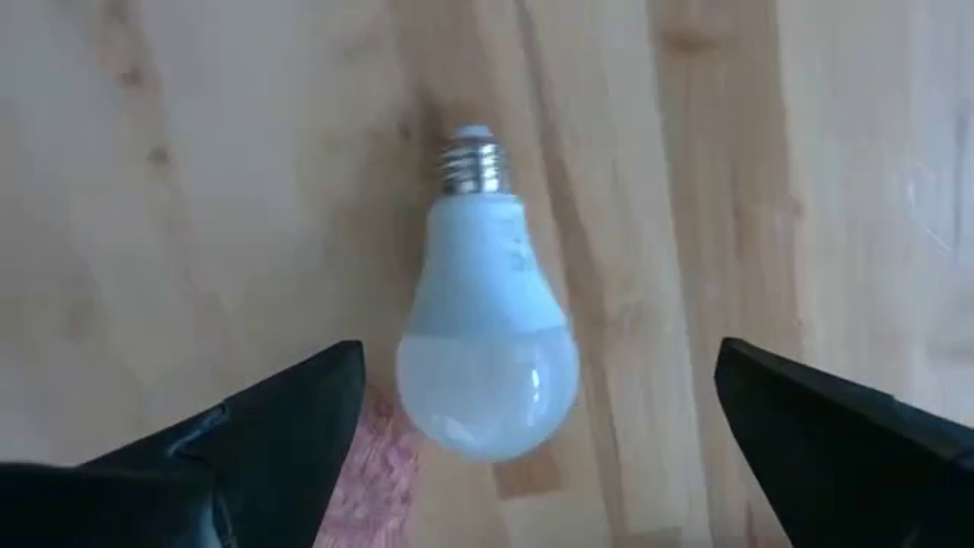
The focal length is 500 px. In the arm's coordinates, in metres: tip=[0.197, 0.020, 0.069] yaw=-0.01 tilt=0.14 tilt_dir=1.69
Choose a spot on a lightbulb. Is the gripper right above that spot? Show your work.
Lightbulb: at (487, 321)
Where the gripper would land: (533, 309)
Offset right in the image: about -0.014 m
Offset up in the image: about -0.003 m
Image right, in the arm's axes = (cos(yaw), sin(yaw)) = (cos(-0.01), sin(-0.01)) = (1.000, -0.010)
Image up, in the arm's axes = (-sin(yaw), cos(yaw)) = (0.010, 1.000)
Move = offset right * image right + offset up * image up = -0.014 * (1.000, -0.010) + (-0.003) * (0.010, 1.000) = (-0.014, -0.003) m
New position = tip + move = (0.197, 0.020) + (-0.014, -0.003) = (0.183, 0.017) m
Length of the move = sqrt((-0.014)^2 + (-0.003)^2) = 0.014 m
Lined up (within 0.02 m)? 0.014 < 0.02, so yes
